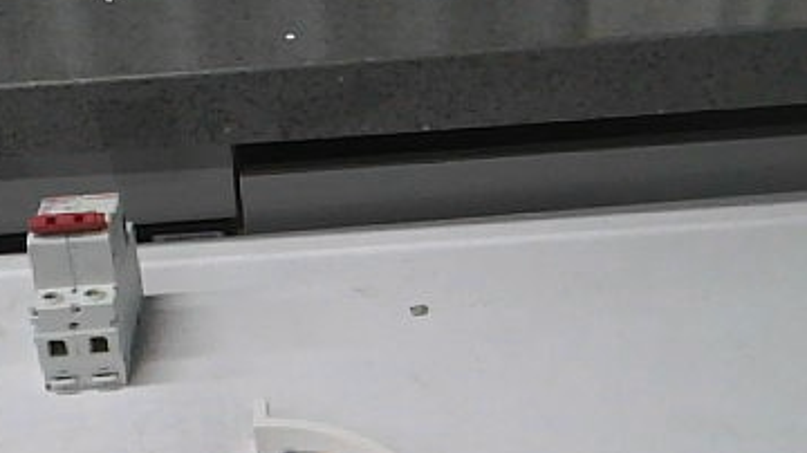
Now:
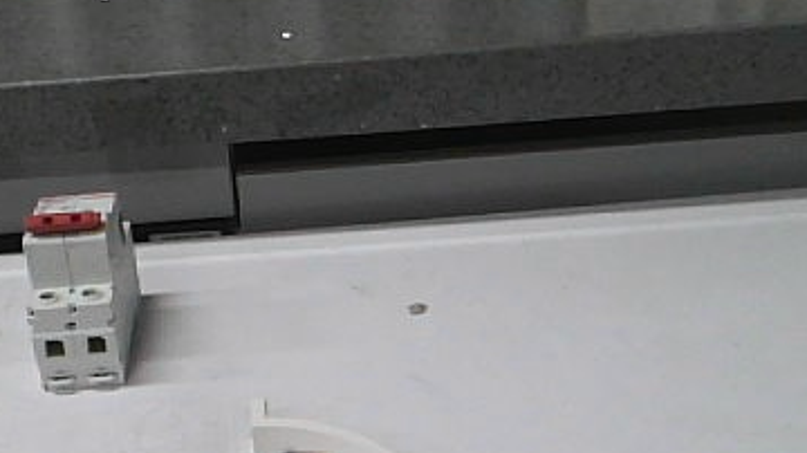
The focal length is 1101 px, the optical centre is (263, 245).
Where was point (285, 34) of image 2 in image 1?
[289, 36]
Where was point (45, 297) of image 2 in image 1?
[49, 297]
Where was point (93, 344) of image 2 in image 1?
[95, 344]
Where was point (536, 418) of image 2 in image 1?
[538, 419]
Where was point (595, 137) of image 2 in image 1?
[597, 140]
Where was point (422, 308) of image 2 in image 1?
[424, 309]
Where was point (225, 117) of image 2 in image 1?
[228, 118]
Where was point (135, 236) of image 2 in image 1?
[138, 237]
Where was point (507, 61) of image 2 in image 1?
[510, 63]
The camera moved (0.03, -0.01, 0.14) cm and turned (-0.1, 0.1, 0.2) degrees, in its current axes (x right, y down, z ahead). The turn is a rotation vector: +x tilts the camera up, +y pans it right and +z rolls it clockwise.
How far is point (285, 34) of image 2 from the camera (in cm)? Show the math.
In image 1: (289, 36)
Lens distortion: small
Without the rotation = (289, 36) rotated by (0.1, -0.1, -0.2) degrees = (286, 34)
Disparity in x = 286 - 285 = 1 px, too small to triangulate
Depth ≈ 59.3 cm
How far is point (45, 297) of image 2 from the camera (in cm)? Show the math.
In image 1: (49, 297)
Lens distortion: small
Without the rotation = (49, 297) rotated by (0.1, -0.1, -0.2) degrees = (47, 296)
Disparity in x = 47 - 45 = 2 px, too small to triangulate
Depth ≈ 46.5 cm
